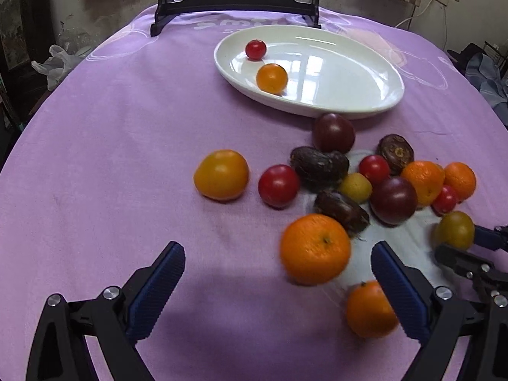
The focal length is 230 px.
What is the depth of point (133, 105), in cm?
22.8
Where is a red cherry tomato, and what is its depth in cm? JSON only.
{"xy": [446, 201], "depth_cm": 17.9}
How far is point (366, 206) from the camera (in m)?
0.188
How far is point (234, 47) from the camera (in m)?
0.296
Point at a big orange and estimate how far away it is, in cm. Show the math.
Position in the image: (315, 244)
Opposite edges: (283, 265), (346, 233)
Size in the image = √((346 − 283)² + (265 − 233)²) = 71 px
Real size ≈ 4.3 cm
Distance from the camera = focal length × real size / size in the image = 230 × 4.3 / 71 = 13.9 cm
